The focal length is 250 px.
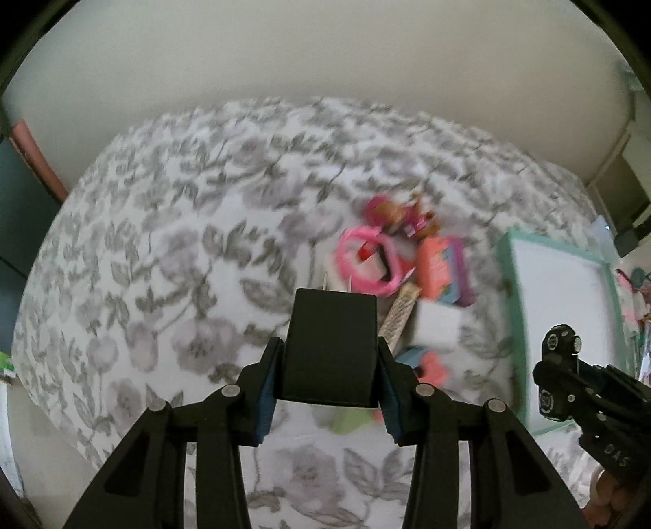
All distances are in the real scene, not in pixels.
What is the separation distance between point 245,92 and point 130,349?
0.530 meters

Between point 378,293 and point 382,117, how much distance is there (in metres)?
0.341

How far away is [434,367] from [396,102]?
19.10 inches

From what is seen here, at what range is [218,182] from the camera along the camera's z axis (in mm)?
301

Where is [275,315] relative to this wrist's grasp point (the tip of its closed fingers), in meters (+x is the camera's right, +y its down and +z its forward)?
(-0.045, -0.002, 0.094)

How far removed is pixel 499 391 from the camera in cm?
18.8

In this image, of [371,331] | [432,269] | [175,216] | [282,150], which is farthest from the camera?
[282,150]

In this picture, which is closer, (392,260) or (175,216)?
(392,260)

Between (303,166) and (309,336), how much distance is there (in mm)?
267

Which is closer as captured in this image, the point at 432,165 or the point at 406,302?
the point at 406,302

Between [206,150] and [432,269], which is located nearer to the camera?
[432,269]

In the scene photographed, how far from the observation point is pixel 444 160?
29.9 cm

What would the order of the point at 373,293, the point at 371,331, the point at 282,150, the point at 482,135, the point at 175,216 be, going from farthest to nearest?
the point at 482,135
the point at 282,150
the point at 175,216
the point at 373,293
the point at 371,331

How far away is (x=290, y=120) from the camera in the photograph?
0.360 m

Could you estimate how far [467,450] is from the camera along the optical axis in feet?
0.543

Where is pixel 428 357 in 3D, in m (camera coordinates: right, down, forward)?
(0.086, 0.064, 0.188)

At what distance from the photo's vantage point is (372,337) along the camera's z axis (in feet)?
0.330

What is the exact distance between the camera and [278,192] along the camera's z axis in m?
0.279

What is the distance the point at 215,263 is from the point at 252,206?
0.080 m

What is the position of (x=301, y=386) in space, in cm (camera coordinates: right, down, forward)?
(-0.9, 4.2, 9.2)

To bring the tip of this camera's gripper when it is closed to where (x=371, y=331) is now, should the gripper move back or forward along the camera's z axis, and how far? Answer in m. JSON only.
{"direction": "back", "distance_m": 0.028}

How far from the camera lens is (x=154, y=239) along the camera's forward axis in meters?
0.263

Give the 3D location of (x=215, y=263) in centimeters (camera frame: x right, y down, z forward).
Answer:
(-11.5, -1.8, 24.8)

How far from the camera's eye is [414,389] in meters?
0.076

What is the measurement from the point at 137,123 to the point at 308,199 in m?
0.610

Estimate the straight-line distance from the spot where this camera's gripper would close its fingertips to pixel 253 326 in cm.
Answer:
11.1

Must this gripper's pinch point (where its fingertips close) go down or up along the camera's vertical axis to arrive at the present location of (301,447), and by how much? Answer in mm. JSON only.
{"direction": "down", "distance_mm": 106}
